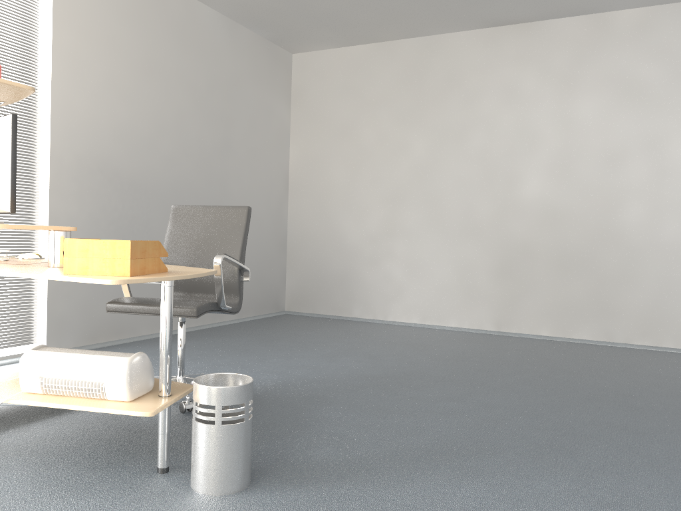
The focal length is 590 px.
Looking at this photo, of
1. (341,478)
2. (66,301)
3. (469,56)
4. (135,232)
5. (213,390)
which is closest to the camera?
(213,390)

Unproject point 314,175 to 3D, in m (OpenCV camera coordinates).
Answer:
(-0.29, -0.90, 6.66)

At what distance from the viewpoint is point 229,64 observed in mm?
5767

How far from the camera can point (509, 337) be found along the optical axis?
18.4 ft

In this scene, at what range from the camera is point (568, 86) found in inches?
214

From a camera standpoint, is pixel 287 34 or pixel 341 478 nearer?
pixel 341 478

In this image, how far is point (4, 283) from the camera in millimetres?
3874

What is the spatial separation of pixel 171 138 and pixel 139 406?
3521 mm

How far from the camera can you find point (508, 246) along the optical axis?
18.7 feet

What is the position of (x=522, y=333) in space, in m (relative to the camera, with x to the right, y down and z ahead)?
(1.74, 0.75, 5.65)

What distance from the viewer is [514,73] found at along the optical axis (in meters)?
5.67

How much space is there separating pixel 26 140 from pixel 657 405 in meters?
4.26

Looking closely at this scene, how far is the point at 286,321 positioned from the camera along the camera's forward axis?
6.17 meters

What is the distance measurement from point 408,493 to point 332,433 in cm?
67

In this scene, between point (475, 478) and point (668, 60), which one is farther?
point (668, 60)

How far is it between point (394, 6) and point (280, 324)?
321 centimetres

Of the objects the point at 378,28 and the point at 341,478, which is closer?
the point at 341,478

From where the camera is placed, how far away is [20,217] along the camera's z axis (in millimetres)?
3954

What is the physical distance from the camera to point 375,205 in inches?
249

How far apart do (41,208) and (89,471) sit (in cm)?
253

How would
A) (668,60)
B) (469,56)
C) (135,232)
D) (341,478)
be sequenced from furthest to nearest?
(469,56)
(668,60)
(135,232)
(341,478)

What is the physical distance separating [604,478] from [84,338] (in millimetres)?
3608

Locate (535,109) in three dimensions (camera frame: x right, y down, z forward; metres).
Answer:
(1.84, -1.38, 5.58)
